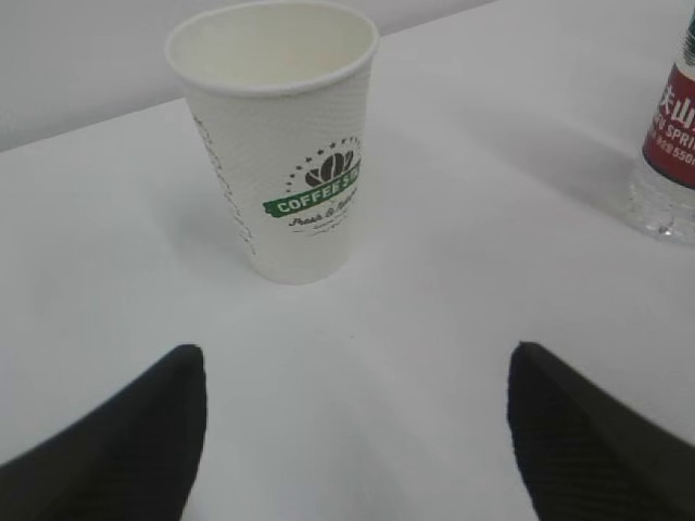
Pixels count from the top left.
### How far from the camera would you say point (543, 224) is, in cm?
31.1 cm

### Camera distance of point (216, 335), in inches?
10.2 in

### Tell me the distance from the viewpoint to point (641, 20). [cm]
52.2 cm

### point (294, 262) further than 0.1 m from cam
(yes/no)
Yes

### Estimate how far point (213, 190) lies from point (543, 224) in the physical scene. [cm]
20.5 cm

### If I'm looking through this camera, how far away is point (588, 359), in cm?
24.1 cm

